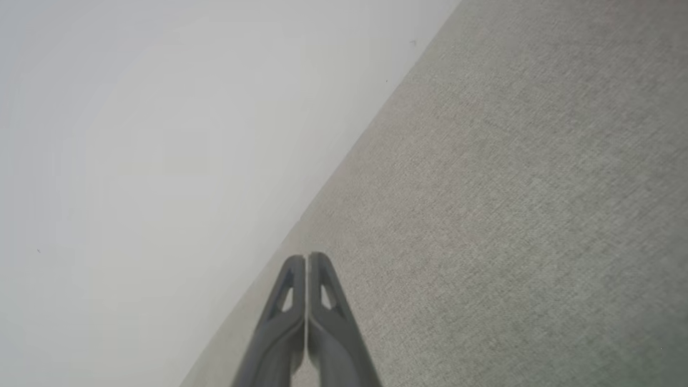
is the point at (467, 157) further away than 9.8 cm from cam Yes
